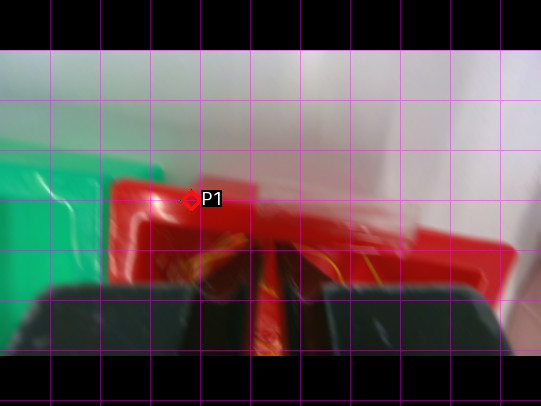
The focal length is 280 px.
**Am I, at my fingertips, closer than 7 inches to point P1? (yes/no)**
Yes.

